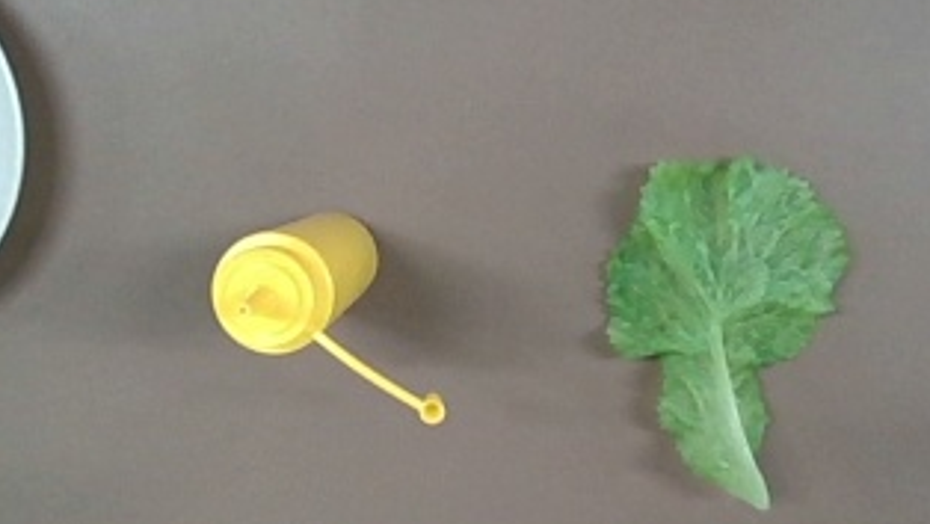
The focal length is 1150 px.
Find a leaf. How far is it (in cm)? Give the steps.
Location: (730, 262)
Edge pixels: (671, 434), (761, 165)
Apparent span = √((761 - 671)² + (434 - 165)²) = 284 px
Physical span ≈ 14.1 cm
Distance = focal length · physical span / apparent span = 1150 · 14.1 / 284 = 57.1 cm
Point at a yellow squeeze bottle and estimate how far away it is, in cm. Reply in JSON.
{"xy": [288, 282], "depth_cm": 43.2}
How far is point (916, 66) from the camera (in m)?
0.567
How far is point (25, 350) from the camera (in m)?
0.593
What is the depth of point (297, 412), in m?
0.596
